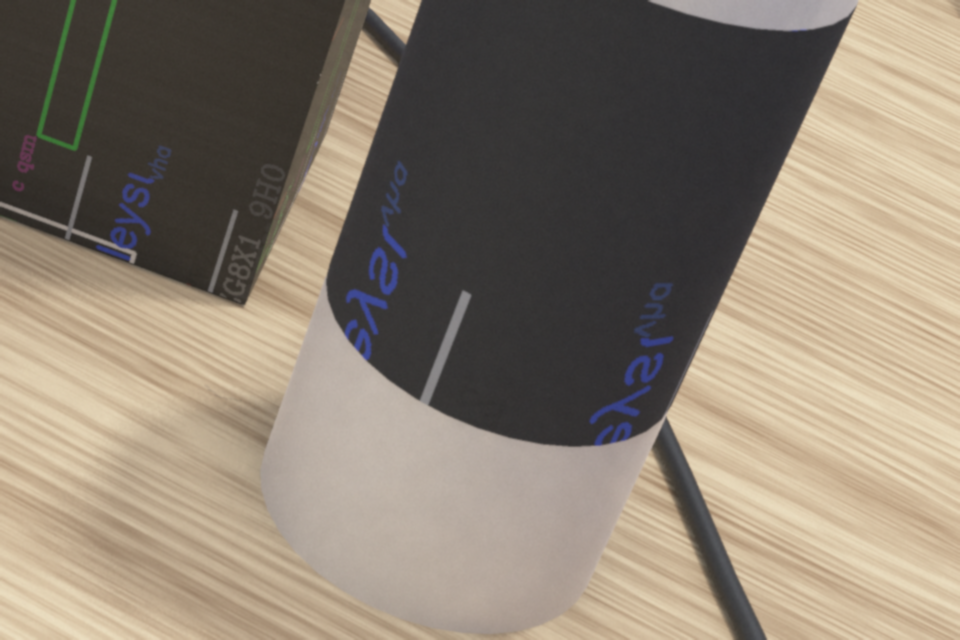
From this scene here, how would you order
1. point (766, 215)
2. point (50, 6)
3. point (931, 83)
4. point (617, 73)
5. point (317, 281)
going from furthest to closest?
point (931, 83) > point (766, 215) > point (317, 281) > point (50, 6) > point (617, 73)

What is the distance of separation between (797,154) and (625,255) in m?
0.232

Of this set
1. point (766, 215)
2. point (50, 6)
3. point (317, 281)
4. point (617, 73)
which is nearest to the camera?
point (617, 73)

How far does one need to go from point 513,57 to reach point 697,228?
0.038m

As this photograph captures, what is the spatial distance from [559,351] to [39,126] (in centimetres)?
12.3

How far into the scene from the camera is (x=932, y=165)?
57.8 cm

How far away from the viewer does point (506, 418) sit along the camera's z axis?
0.351 m

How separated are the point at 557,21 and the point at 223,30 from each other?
10.1 centimetres

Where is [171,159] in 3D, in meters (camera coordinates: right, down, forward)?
(-0.055, -0.029, 0.416)

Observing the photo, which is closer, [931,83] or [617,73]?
[617,73]

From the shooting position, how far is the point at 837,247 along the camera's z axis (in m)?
0.526

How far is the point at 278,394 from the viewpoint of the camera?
0.412m

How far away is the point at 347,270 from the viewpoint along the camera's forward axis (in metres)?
0.360

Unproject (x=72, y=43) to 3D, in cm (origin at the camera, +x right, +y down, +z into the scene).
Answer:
(-7.2, -4.9, 40.7)

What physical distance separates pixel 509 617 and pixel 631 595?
0.098ft

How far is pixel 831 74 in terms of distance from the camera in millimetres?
604

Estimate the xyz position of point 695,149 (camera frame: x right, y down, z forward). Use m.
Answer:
(0.030, -0.024, 0.327)

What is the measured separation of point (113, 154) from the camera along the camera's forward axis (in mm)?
418

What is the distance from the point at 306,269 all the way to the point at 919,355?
13.9 centimetres

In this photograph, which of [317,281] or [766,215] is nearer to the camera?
[317,281]

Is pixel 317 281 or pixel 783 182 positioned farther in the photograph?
pixel 783 182

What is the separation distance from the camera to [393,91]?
1.153 feet

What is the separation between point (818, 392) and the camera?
47.2cm
